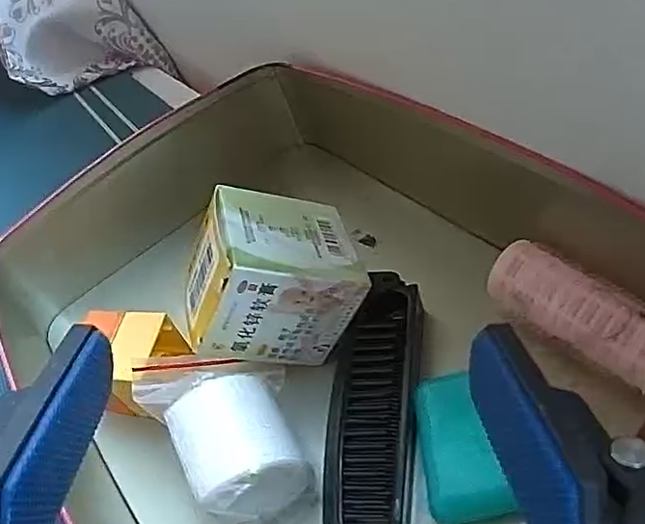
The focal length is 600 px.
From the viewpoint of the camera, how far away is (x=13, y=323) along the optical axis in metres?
0.230

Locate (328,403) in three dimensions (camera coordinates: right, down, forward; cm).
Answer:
(0.2, 5.1, 21.2)

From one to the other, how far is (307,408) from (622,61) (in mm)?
154

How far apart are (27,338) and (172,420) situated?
0.096m

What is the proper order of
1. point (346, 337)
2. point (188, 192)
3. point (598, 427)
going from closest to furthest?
point (598, 427) < point (346, 337) < point (188, 192)

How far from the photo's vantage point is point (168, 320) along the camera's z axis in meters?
0.218

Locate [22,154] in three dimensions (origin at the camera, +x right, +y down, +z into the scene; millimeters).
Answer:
(-236, -79, 419)

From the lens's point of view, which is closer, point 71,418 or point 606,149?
point 71,418

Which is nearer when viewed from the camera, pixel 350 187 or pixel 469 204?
pixel 469 204

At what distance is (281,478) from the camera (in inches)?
6.92

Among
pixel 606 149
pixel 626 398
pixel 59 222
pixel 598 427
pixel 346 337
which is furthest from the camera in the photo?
pixel 59 222

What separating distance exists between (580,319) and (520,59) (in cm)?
8.5

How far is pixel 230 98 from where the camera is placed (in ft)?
0.956

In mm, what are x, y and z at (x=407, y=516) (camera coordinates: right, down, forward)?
(26, 79, 170)

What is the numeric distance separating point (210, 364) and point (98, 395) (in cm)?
9.4

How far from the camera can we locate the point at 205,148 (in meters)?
0.297

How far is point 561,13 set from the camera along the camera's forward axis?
0.458 ft

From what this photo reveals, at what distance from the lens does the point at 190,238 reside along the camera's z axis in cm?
30.0

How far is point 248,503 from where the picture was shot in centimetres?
17.5

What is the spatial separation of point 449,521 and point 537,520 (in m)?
0.093

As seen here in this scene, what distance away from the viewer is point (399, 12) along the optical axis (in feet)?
0.641

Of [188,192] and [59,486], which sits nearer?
[59,486]

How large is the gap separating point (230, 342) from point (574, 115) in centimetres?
13.3
